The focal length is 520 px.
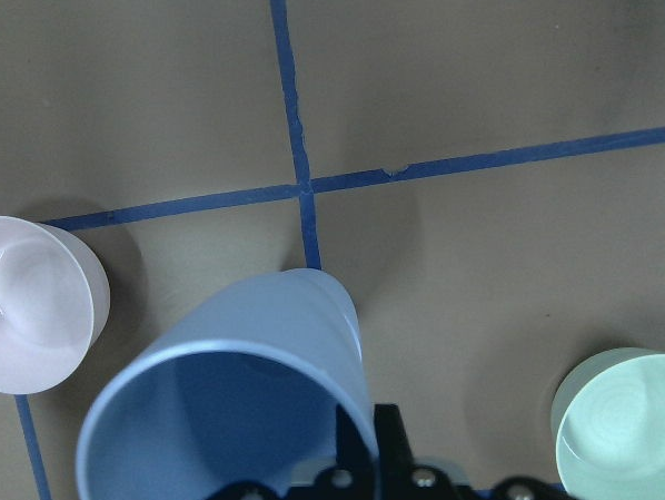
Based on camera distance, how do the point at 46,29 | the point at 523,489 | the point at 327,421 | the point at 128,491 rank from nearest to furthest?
the point at 523,489 → the point at 128,491 → the point at 327,421 → the point at 46,29

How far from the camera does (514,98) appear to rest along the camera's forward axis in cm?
32.2

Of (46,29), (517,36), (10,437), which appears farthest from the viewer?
(10,437)

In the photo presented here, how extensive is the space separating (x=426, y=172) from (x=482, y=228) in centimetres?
5.2

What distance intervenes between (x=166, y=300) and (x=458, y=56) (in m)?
0.251

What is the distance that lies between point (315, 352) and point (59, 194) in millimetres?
290

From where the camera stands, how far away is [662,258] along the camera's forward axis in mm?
330

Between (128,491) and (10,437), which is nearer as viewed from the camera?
(128,491)

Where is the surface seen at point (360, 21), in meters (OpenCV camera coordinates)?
(0.018, -0.142, 0.322)

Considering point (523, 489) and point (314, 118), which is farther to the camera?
point (314, 118)

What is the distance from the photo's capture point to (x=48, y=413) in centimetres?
38.0

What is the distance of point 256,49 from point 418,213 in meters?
0.147

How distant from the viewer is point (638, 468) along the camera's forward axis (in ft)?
1.137

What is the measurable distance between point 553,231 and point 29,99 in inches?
14.05

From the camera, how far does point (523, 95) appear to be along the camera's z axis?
321 millimetres

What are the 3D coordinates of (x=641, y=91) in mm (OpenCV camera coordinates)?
(189, -97, 316)

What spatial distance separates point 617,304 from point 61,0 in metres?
0.412

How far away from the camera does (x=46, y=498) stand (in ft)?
1.283

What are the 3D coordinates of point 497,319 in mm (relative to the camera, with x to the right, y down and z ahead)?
(109, 46, 344)

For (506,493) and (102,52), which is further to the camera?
(102,52)

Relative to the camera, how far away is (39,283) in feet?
1.186

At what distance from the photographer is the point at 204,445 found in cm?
18.2

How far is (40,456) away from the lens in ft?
1.266
